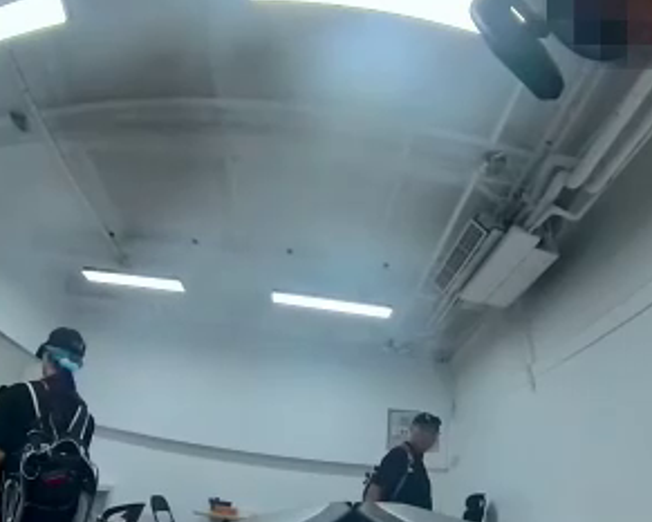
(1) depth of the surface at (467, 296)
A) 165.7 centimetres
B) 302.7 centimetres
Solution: B) 302.7 centimetres
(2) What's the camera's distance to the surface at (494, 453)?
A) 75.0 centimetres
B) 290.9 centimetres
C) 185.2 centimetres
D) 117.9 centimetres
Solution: B) 290.9 centimetres
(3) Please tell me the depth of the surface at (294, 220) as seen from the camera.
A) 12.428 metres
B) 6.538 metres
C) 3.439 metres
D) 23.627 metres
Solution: C) 3.439 metres
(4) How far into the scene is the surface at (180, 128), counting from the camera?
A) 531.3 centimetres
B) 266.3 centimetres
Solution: B) 266.3 centimetres
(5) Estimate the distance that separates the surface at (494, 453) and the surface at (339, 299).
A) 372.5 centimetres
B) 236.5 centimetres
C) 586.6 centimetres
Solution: B) 236.5 centimetres
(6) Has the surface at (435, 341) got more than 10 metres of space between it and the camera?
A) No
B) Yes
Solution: A) No
